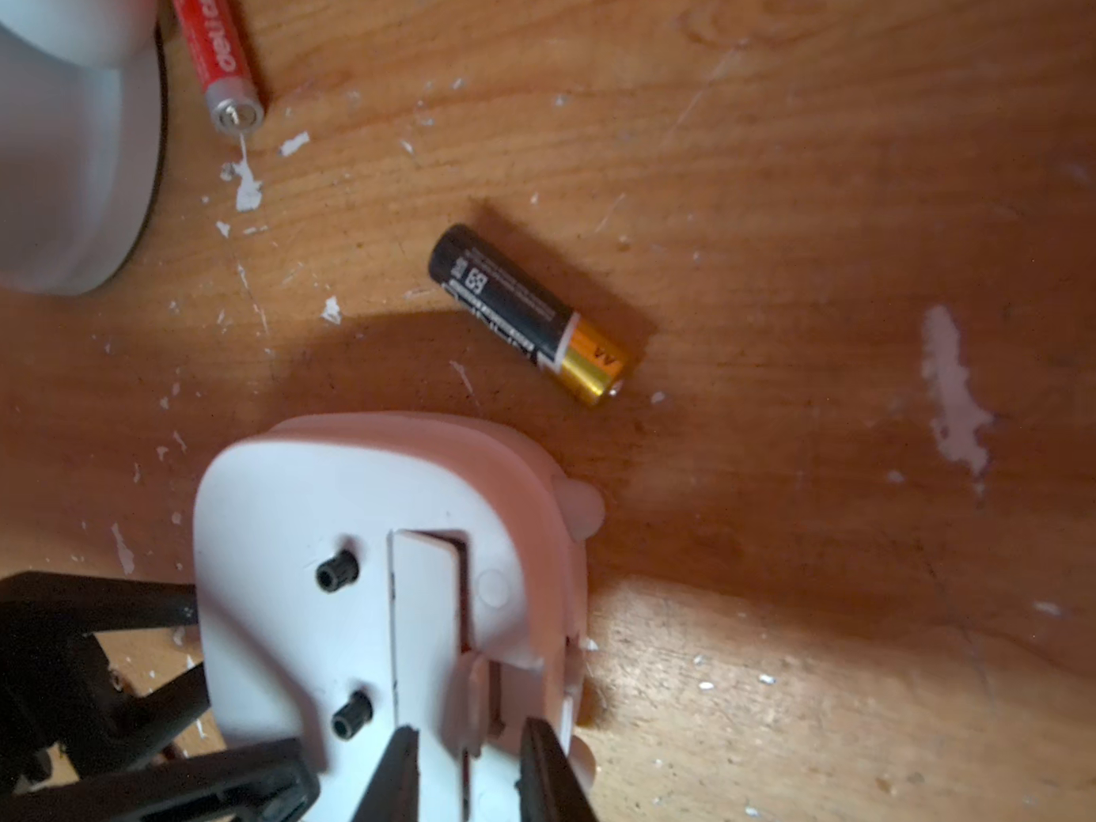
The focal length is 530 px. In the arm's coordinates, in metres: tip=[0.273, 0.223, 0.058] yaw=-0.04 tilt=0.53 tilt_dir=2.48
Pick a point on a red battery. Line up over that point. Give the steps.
Red battery: pixel (218, 41)
Going straight down, the gripper lands at: (485, 742)
Offset right in the image: about -0.089 m
Offset up in the image: about 0.141 m
Image right, in the arm's axes = (cos(yaw), sin(yaw)) = (cos(-0.04), sin(-0.04)) = (0.999, -0.040)
Image up, in the arm's axes = (-sin(yaw), cos(yaw)) = (0.040, 0.999)
Move = offset right * image right + offset up * image up = -0.089 * (0.999, -0.040) + 0.141 * (0.040, 0.999) = (-0.083, 0.144) m
Target = tip + move = (0.273, 0.223) + (-0.083, 0.144) = (0.190, 0.367) m
Length of the move = sqrt((-0.083)^2 + 0.144^2) = 0.166 m
Lined up before the move (within 0.02 m)? 0.166 >= 0.02, so no
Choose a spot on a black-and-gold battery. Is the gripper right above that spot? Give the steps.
Black-and-gold battery: pixel (529, 318)
Going straight down, the gripper lands at: (485, 742)
Offset right in the image: about -0.002 m
Offset up in the image: about 0.073 m
Image right, in the arm's axes = (cos(yaw), sin(yaw)) = (cos(-0.04), sin(-0.04)) = (0.999, -0.040)
Image up, in the arm's axes = (-sin(yaw), cos(yaw)) = (0.040, 0.999)
Move = offset right * image right + offset up * image up = -0.002 * (0.999, -0.040) + 0.073 * (0.040, 0.999) = (0.001, 0.073) m
Target = tip + move = (0.273, 0.223) + (0.001, 0.073) = (0.274, 0.296) m
Length of the move = sqrt(0.001^2 + 0.073^2) = 0.073 m
Lined up (within 0.02 m)? 0.073 >= 0.02, so no
